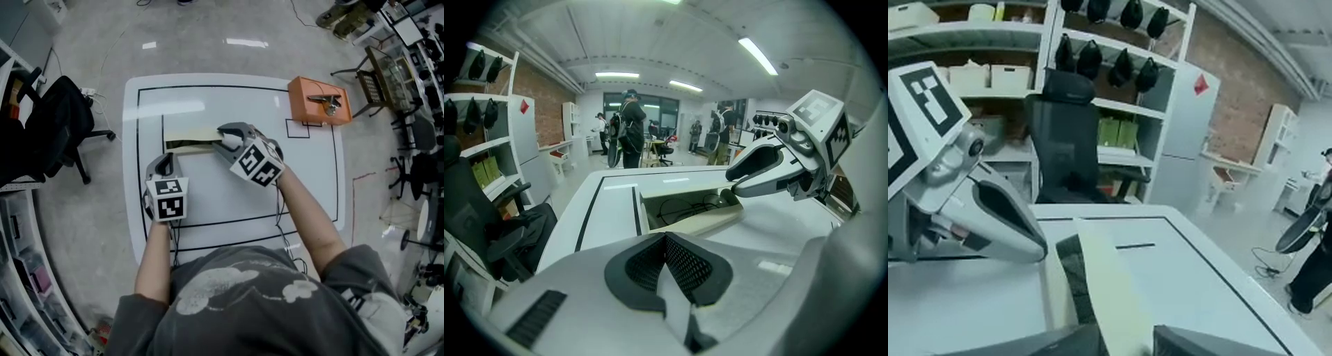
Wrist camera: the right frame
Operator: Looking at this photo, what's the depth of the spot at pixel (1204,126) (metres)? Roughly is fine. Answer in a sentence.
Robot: It's about 1.9 metres away.
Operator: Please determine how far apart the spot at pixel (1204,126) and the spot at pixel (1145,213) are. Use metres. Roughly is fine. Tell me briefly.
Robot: Estimated: 1.9 metres.
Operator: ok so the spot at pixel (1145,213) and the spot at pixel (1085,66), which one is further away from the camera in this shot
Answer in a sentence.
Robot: The spot at pixel (1085,66) lies farther out.
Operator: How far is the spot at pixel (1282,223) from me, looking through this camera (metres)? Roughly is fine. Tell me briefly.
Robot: 2.6 metres, roughly.
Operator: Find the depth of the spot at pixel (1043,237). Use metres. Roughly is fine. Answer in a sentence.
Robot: It's about 0.2 metres away.
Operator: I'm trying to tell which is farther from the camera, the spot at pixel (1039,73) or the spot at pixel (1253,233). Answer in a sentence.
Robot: The spot at pixel (1253,233) lies farther out.
